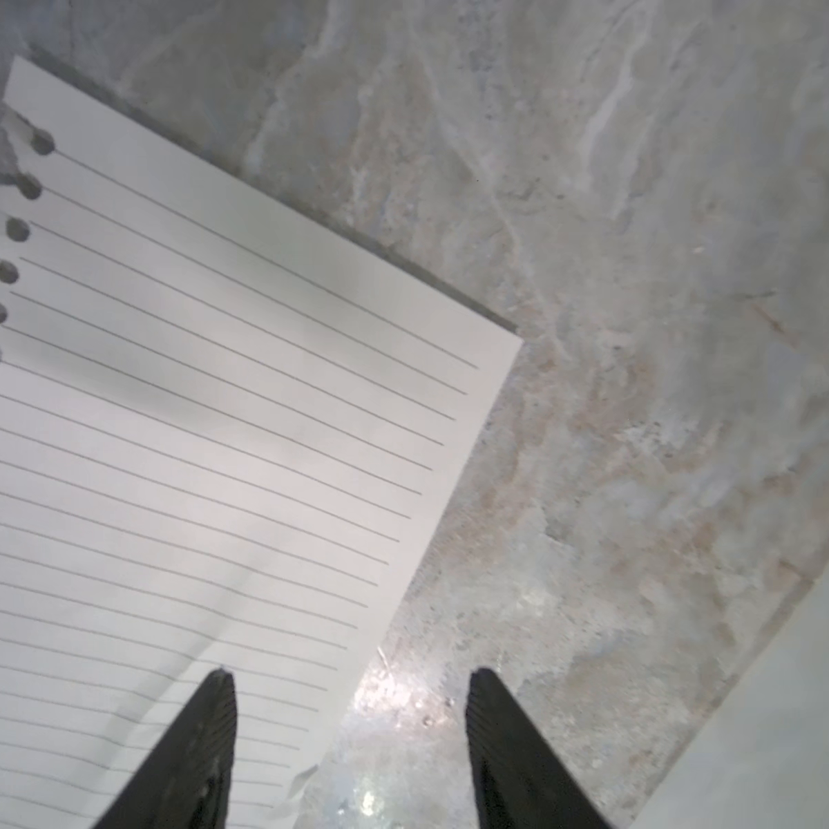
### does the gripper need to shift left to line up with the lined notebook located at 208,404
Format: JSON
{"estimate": true}

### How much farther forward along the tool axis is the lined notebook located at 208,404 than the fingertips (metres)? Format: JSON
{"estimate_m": 0.058}

